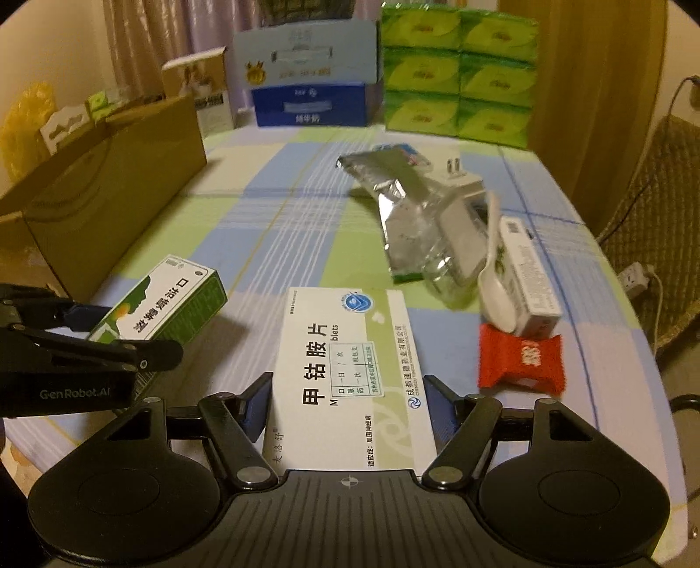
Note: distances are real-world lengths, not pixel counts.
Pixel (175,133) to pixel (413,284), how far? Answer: Roughly 0.395 metres.
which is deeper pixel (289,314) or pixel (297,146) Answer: That's pixel (297,146).
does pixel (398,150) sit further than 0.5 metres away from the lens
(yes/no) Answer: No.
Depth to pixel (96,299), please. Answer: Depth: 0.274 metres.
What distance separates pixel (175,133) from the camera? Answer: It's about 0.378 metres away.
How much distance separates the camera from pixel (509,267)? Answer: 0.238 metres or so.
